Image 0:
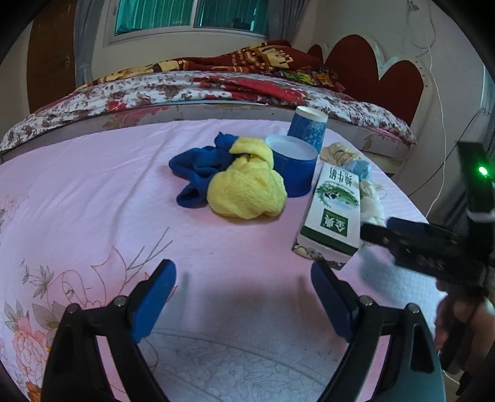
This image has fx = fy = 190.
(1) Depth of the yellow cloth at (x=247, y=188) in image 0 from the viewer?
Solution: 15.5cm
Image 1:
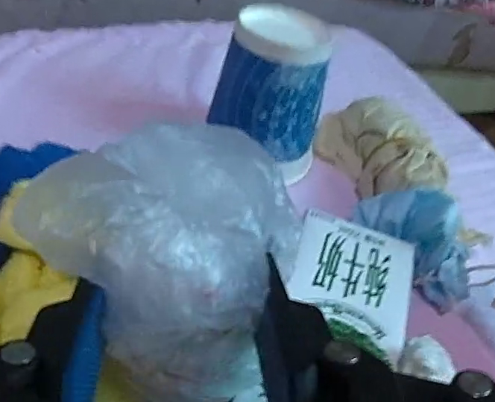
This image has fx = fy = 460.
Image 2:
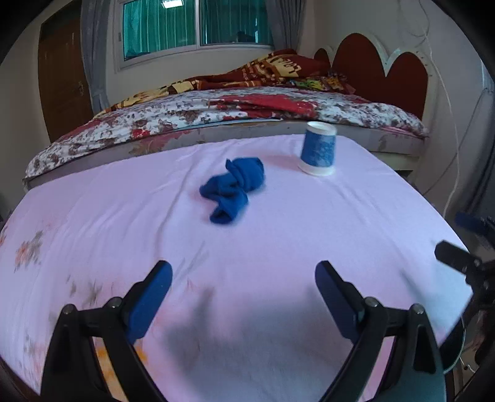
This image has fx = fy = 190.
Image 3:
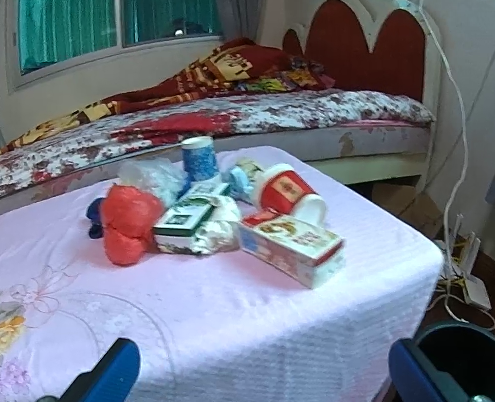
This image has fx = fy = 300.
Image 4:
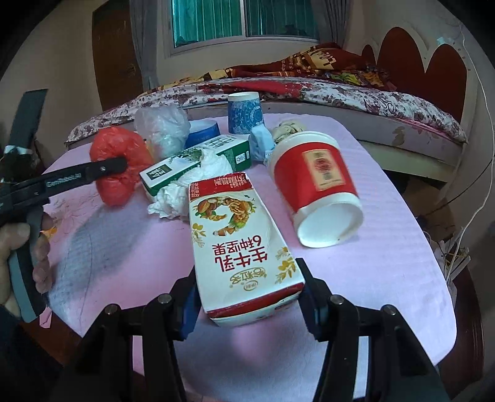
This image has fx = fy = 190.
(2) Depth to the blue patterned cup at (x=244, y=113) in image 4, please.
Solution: 27.8cm
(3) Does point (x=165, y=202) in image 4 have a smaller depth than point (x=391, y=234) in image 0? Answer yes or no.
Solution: No
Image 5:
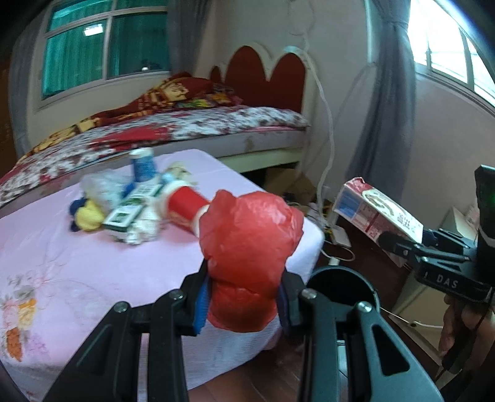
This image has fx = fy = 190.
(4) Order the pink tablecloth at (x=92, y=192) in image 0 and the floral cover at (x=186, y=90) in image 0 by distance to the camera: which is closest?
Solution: The pink tablecloth
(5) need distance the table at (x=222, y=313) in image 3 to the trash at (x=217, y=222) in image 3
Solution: 11.9cm
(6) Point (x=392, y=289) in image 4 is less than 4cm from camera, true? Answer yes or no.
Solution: No
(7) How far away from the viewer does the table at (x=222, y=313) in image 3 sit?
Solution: 25.1cm
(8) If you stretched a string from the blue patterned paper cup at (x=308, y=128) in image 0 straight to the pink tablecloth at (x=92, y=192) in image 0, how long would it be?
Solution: 31.7cm
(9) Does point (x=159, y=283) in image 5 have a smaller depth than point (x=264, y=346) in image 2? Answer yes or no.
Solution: No
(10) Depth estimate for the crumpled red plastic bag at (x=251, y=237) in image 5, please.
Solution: 8.8cm
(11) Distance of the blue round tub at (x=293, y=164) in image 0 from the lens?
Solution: 19.8cm
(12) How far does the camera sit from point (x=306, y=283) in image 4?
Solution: 8.5cm
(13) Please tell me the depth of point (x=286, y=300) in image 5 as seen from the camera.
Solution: 7.6cm
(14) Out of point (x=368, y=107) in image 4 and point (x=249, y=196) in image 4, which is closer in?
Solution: Point (x=249, y=196) in image 4
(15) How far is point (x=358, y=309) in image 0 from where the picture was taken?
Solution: 6.5cm
